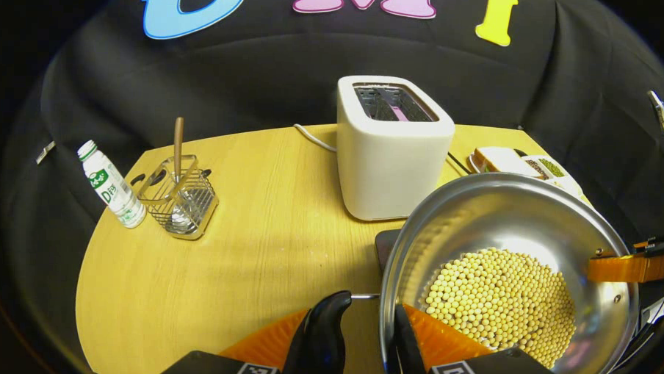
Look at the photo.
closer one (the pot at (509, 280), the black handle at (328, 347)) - the black handle
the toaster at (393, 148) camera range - 234 millimetres
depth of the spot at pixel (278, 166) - 459 millimetres
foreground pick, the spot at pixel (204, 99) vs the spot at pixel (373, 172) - the spot at pixel (373, 172)
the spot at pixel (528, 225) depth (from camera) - 180 millimetres
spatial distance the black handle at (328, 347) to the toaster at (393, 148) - 206 millimetres
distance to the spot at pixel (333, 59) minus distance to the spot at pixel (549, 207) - 388 millimetres
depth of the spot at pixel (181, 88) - 511 millimetres
